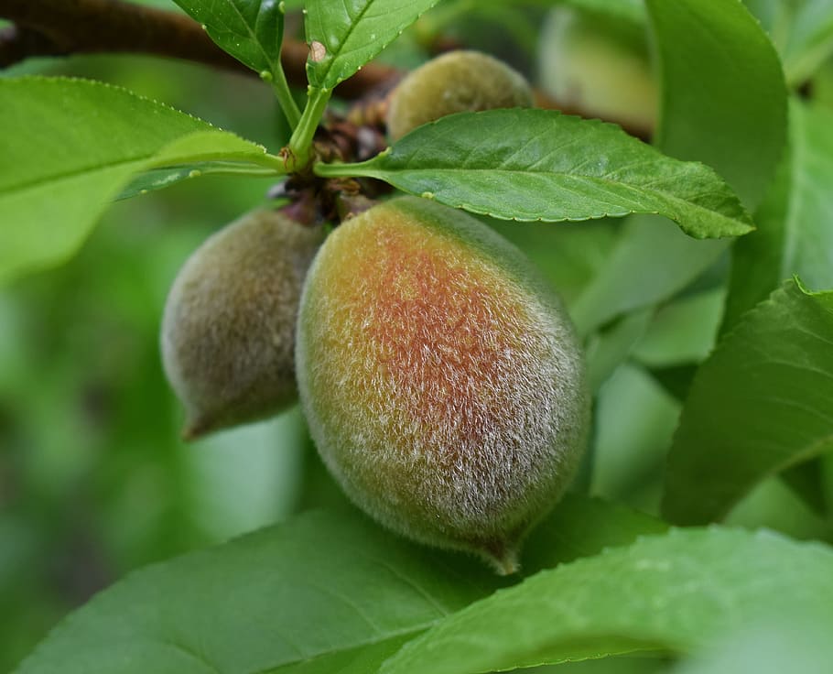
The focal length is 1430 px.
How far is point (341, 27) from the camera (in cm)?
15.5
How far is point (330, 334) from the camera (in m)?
0.156
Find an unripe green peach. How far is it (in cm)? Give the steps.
Position in the image: (441, 378)
Opposite edges: (373, 208), (515, 568)
Size in pixels = sqrt((515 - 373)^2 + (568 - 208)^2) = 387 px
True size: about 4.1 cm
Distance from the camera = focal length * true size / size in pixels = 1430 * 4.1 / 387 = 15.1 cm
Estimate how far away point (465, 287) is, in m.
0.153
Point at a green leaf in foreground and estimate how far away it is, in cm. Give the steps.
Position in the image: (551, 171)
Opposite edges: (317, 168), (738, 201)
Size in pixels = sqrt((738 - 317)^2 + (201 - 168)^2) = 422 px
True size: about 4.6 cm
Distance from the camera = focal length * true size / size in pixels = 1430 * 4.6 / 422 = 15.6 cm
